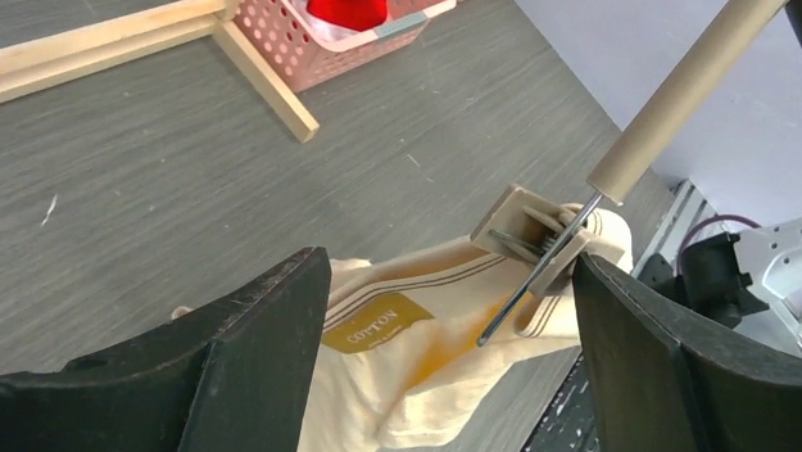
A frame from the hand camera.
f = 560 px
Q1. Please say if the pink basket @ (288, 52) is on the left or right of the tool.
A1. left

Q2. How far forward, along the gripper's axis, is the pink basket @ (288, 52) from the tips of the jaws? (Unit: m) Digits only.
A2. 0.333

